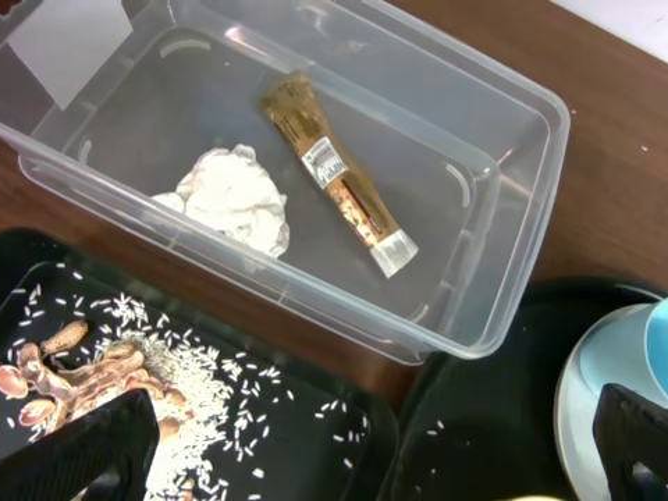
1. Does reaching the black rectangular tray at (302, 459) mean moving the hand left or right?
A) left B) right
A
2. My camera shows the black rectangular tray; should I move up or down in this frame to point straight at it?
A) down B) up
A
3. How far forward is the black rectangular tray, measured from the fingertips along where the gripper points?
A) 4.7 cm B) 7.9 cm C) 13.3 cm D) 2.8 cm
C
